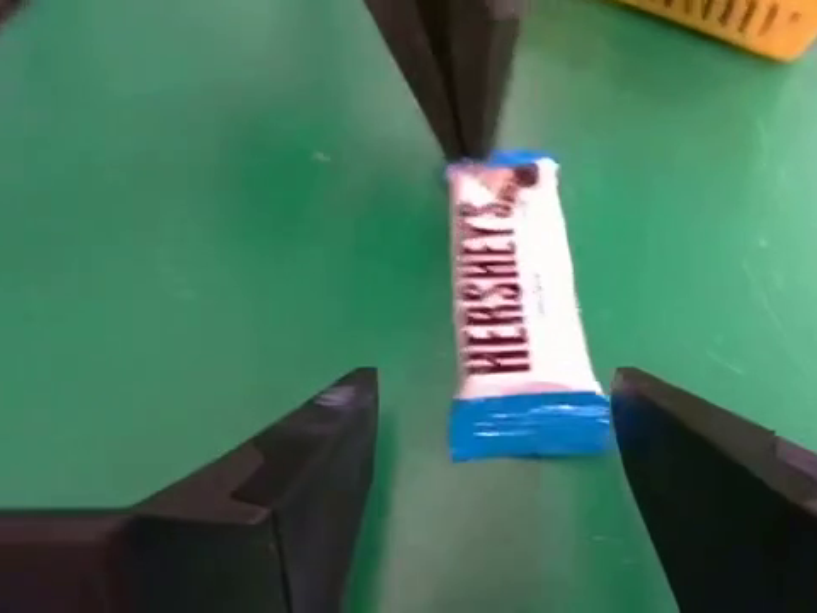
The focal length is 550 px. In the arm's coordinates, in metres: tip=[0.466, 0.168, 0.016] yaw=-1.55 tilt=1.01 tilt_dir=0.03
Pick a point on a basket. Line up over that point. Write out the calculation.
Basket: at (771, 26)
Going straight down, the gripper lands at: (507, 419)
Gap right in the image ≈ 0.103 m
Gap up in the image ≈ 0.148 m
Image right, in the arm's axes = (cos(yaw), sin(yaw)) = (cos(-1.55), sin(-1.55)) = (0.021, -1.000)
Image up, in the arm's axes = (-sin(yaw), cos(yaw)) = (1.000, 0.021)
Move = gap right · image right + gap up · image up = 0.103 · (0.021, -1.000) + 0.148 · (1.000, 0.021) = (0.150, -0.100) m
New position = tip + move = (0.466, 0.168) + (0.150, -0.100) = (0.616, 0.068) m
Distance to move = √(0.150² + (-0.100)²) = 0.180 m
Lined up before the move (within 0.02 m)? 0.180 ≥ 0.02, so no
